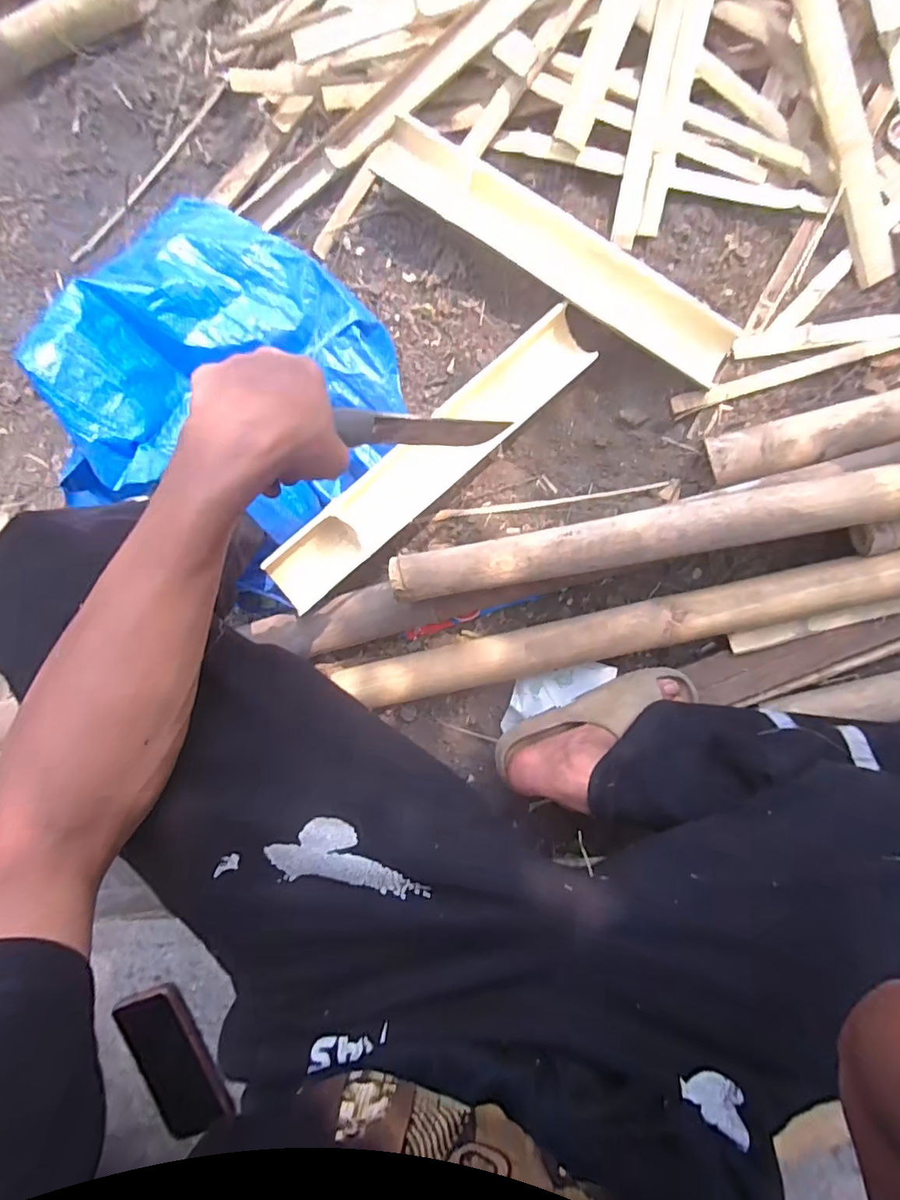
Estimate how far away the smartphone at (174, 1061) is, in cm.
55.4
